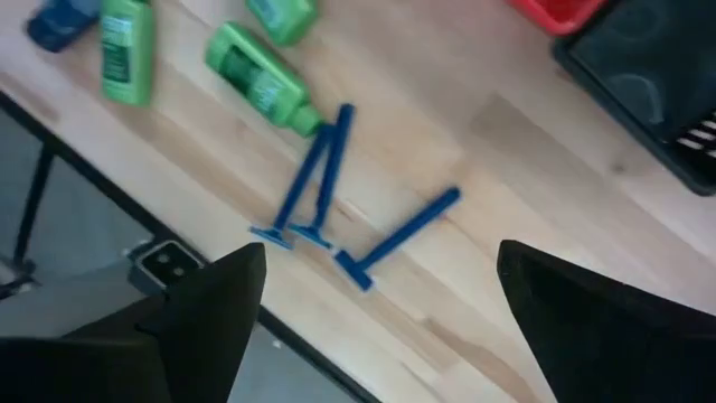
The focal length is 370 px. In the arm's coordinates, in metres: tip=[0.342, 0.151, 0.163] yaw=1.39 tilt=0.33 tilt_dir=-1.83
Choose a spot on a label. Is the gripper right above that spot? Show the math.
Label: at (115, 26)
Spot straight below the gripper: (448, 152)
Offset right in the image: about -0.250 m
Offset up in the image: about 0.088 m
Image right, in the arm's axes = (cos(yaw), sin(yaw)) = (cos(1.39), sin(1.39)) = (0.180, 0.984)
Image up, in the arm's axes = (-sin(yaw), cos(yaw)) = (-0.984, 0.180)
Move = offset right * image right + offset up * image up = -0.250 * (0.180, 0.984) + 0.088 * (-0.984, 0.180) = (-0.132, -0.230) m
New position = tip + move = (0.342, 0.151) + (-0.132, -0.230) = (0.210, -0.079) m
Distance to move = sqrt((-0.132)^2 + (-0.230)^2) = 0.265 m
Lined up (within 0.02 m)? 0.265 >= 0.02, so no
